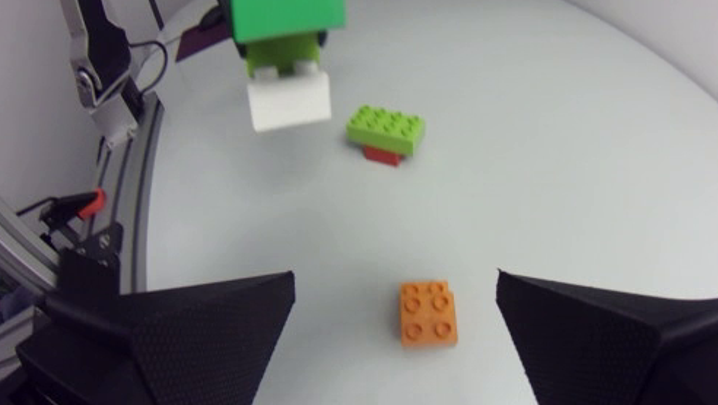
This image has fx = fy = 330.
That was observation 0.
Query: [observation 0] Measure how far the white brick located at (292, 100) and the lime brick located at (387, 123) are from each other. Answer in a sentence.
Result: Measured point to point, the white brick located at (292, 100) and the lime brick located at (387, 123) are 17.0 centimeters apart.
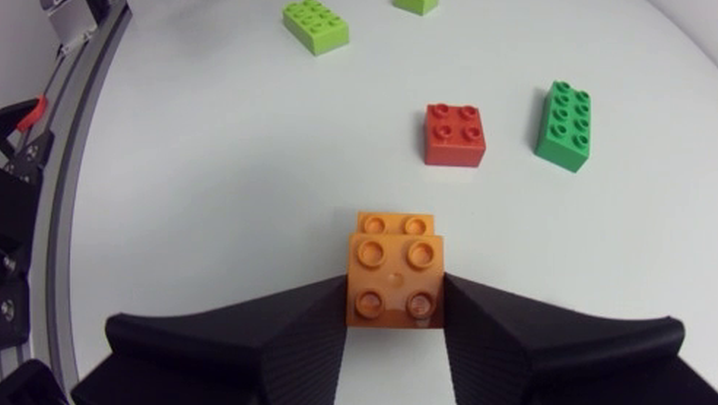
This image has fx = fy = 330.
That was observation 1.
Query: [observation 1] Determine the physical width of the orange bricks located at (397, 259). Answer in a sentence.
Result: A gripper closing on the orange bricks located at (397, 259) needs an opening of about 3.2 centimeters.
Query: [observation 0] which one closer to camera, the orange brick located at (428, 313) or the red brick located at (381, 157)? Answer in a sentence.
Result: For the orange brick located at (428, 313) versus the red brick located at (381, 157), closer to the camera is the orange brick.
